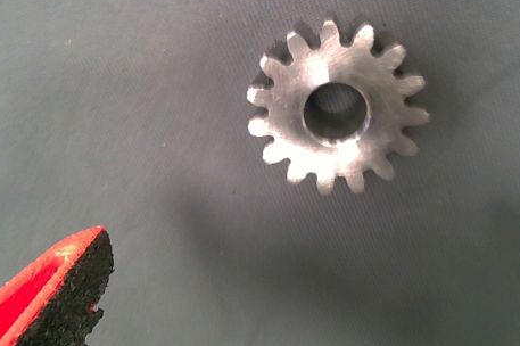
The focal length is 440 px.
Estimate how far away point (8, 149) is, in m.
0.140
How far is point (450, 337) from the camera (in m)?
0.153
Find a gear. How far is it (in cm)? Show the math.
Pixel: (325, 141)
Endpoints: (334, 24), (340, 176)
Span in pixels = √((340 - 334)² + (176 - 24)²) = 152 px
True span ≈ 3.7 cm
Distance = focal length · true span / span in pixels = 440 · 3.7 / 152 = 10.7 cm
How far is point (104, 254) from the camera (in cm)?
9.3
